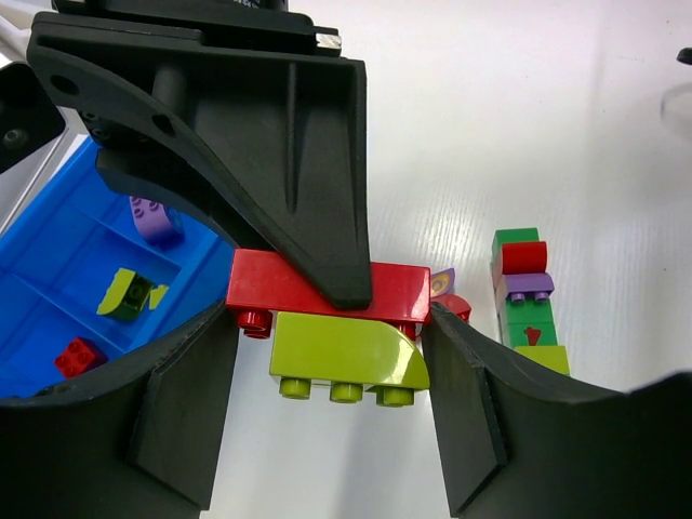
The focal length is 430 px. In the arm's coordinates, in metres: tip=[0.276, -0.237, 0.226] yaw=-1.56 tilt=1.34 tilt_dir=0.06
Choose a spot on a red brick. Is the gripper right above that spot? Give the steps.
Red brick: at (266, 283)
Where the gripper would land: (330, 312)
Offset right in the picture ≈ -0.012 m
Offset up in the picture ≈ 0.001 m
Picture right, in the arm's axes = (cos(yaw), sin(yaw)) = (cos(-1.56), sin(-1.56)) = (0.011, -1.000)
Picture up, in the arm's axes = (-sin(yaw), cos(yaw)) = (1.000, 0.011)
Move = offset right * picture right + offset up * picture up = -0.012 * (0.011, -1.000) + 0.001 * (1.000, 0.011) = (0.001, 0.012) m
New position = tip + move = (0.276, -0.237) + (0.001, 0.012) = (0.277, -0.225) m
Length of the move = sqrt(0.001^2 + 0.012^2) = 0.012 m
Lined up (within 0.02 m)? 0.012 < 0.02, so yes
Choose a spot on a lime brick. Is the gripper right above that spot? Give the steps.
Lime brick: at (346, 360)
Where the gripper would land: (330, 312)
Offset right in the picture ≈ 0.011 m
Offset up in the picture ≈ -0.022 m
Picture right, in the arm's axes = (cos(yaw), sin(yaw)) = (cos(-1.56), sin(-1.56)) = (0.011, -1.000)
Picture up, in the arm's axes = (-sin(yaw), cos(yaw)) = (1.000, 0.011)
Move = offset right * picture right + offset up * picture up = 0.011 * (0.011, -1.000) + (-0.022) * (1.000, 0.011) = (-0.022, -0.011) m
New position = tip + move = (0.276, -0.237) + (-0.022, -0.011) = (0.254, -0.248) m
Length of the move = sqrt((-0.022)^2 + (-0.011)^2) = 0.025 m
Lined up (within 0.02 m)? 0.025 >= 0.02, so no
